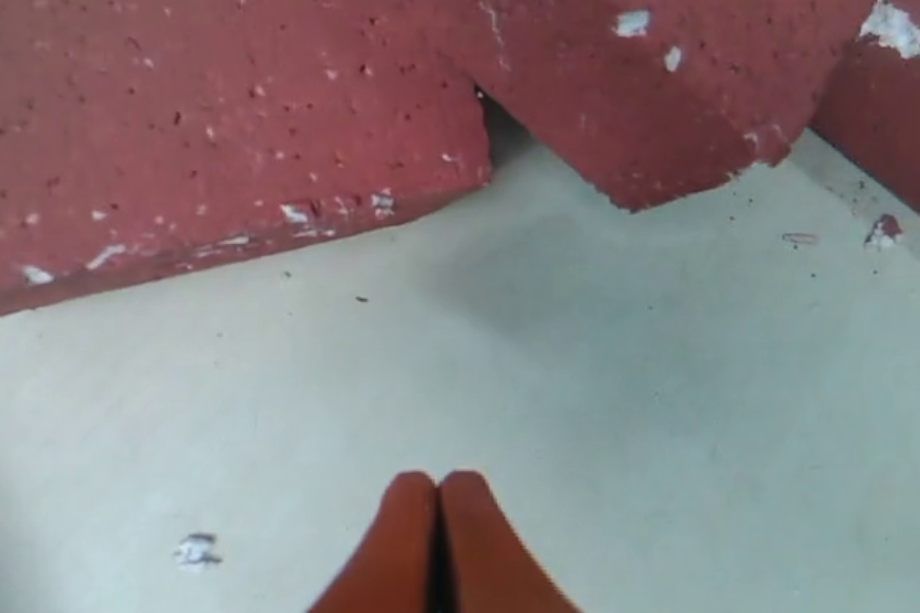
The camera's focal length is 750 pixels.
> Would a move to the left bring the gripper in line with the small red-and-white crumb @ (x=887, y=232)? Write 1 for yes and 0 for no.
0
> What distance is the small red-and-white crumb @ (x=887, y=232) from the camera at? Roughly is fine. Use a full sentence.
The small red-and-white crumb @ (x=887, y=232) is at a depth of 25 cm.
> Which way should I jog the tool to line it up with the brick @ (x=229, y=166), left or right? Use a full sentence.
For alignment with the brick @ (x=229, y=166), the direction of travel is left.
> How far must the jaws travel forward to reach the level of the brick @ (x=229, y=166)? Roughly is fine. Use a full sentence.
Along the gripper's pointing direction, the brick @ (x=229, y=166) lies ahead of the fingertips by 6 cm.
